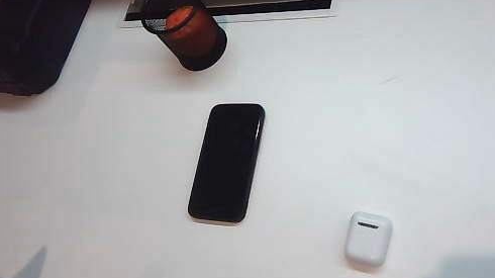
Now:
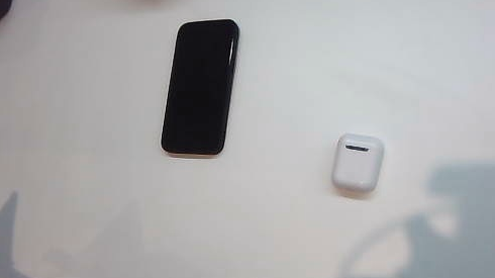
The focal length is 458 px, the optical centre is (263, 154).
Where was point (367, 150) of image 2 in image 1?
[377, 227]
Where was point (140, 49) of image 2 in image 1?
[175, 123]
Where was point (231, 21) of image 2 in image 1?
[259, 106]
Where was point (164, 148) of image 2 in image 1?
[190, 213]
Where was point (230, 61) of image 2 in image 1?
[256, 139]
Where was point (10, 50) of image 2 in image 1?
[54, 115]
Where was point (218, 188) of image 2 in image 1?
[238, 254]
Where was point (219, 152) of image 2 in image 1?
[241, 220]
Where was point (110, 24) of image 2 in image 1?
[149, 100]
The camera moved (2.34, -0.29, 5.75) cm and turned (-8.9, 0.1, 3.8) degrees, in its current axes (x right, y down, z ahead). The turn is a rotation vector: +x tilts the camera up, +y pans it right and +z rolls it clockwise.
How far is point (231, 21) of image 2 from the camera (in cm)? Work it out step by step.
In image 1: (259, 106)
Lens distortion: small
With the camera's turn undone = (259, 106) rotated by (8.9, -0.1, -3.8) degrees = (252, 33)
Parallax in x = 252 - 231 = 21 px
Pixels from centre = 252 - 263 = -11 px
Depth = (focal length × move right - pixels from centre × move ahead) / parallax = (458 × 2.34 - (-11) × 5.75) / 21 = (1071.72 - (-63.25)) / 21 = 1134.97 / 21 = 54.0 cm
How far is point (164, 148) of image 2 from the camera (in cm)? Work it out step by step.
In image 1: (190, 213)
Lens distortion: small
With the camera's turn undone = (190, 213) rotated by (8.9, -0.1, -3.8) degrees = (192, 146)
Parallax in x = 192 - 164 = 28 px
Pixels from centre = 192 - 263 = -71 px
Depth = (focal length × move right - pixels from centre × move ahead) / parallax = (458 × 2.34 - (-71) × 5.75) / 28 = (1071.72 - (-408.25)) / 28 = 1479.97 / 28 = 52.9 cm
